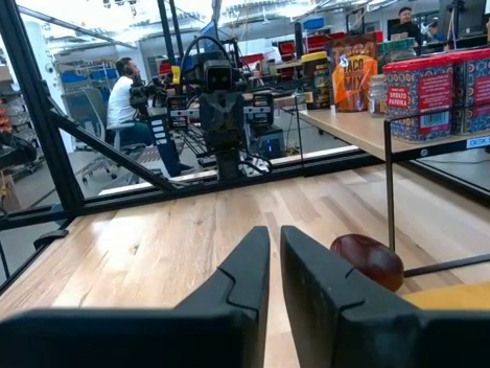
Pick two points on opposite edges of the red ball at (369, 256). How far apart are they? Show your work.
True span ≈ 7.3 cm
Edges: (339, 236), (402, 278)
Apparent span = √((402 - 339)² + (278 - 236)²) = 76 px
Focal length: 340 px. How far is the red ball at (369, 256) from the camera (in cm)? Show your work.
Depth = focal length × true span / apparent span = 340 × 7.3 / 76 = 32.7 cm
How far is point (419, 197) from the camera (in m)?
0.53
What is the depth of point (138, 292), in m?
0.42
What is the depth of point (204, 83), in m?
0.58
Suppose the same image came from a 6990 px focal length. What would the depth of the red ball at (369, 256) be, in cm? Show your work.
Depth = focal length × true span / apparent span = 6990 × 7.3 / 76 = 671.4 cm
